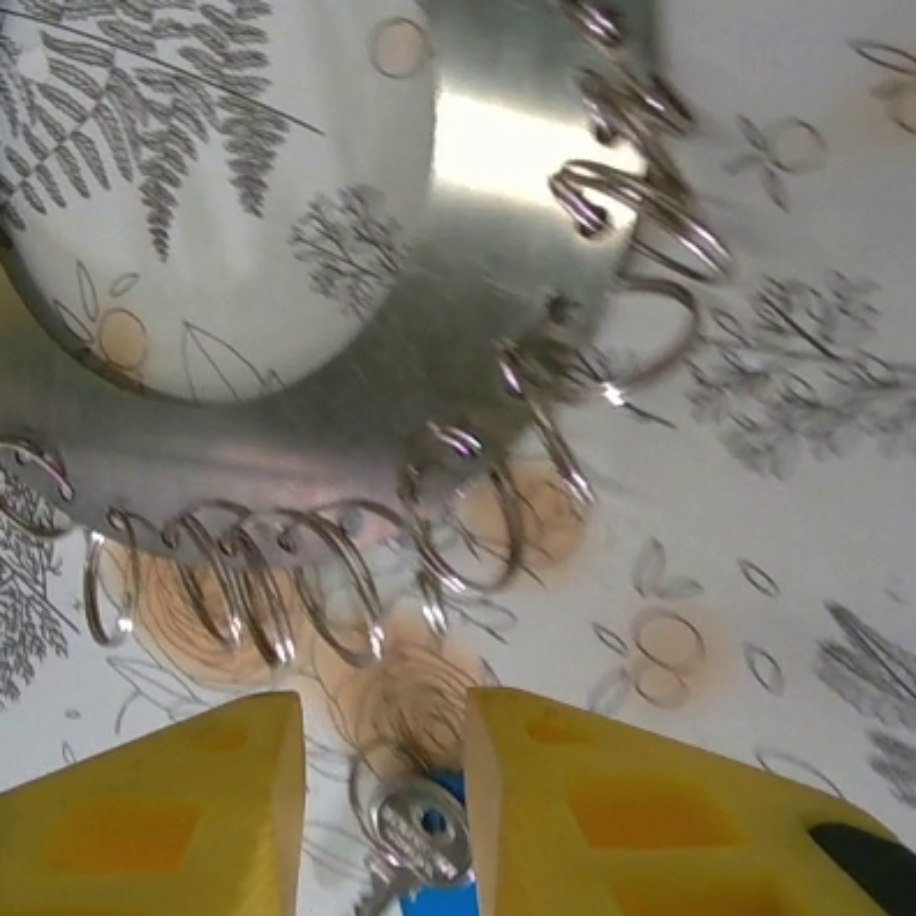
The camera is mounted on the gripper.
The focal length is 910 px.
Which way is the blue-tagged key @ 426,854 from the hand, and how far along each of the hand's axes? Give it in inches.
right 0.3; down 2.1; forward 1.1
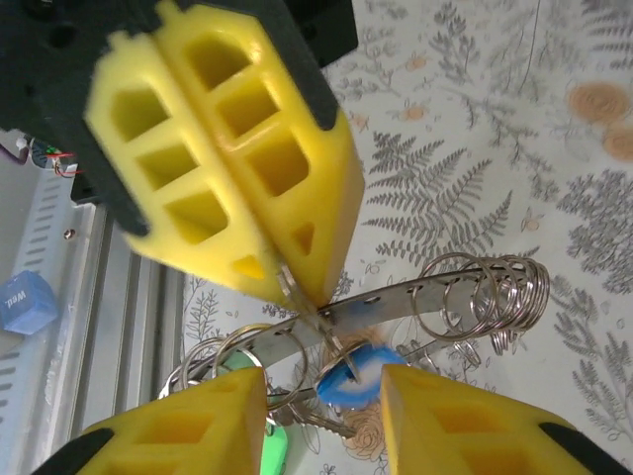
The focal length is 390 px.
Which way is the green-tagged key @ 275,448 from the hand, and how far along each of the hand's axes? Give it in inches.
left 1.0; down 4.7; forward 2.7
